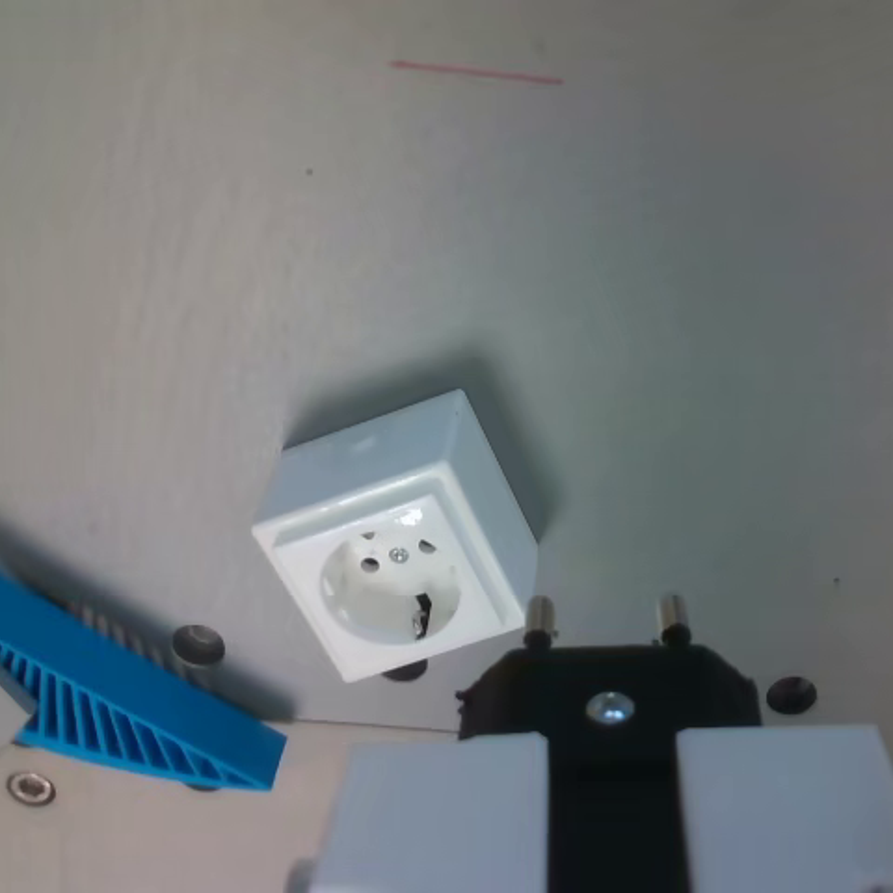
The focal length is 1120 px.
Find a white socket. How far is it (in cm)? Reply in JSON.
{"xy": [391, 531], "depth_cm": 32.4}
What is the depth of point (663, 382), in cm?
33.9
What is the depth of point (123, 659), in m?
0.37
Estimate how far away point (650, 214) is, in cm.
31.2
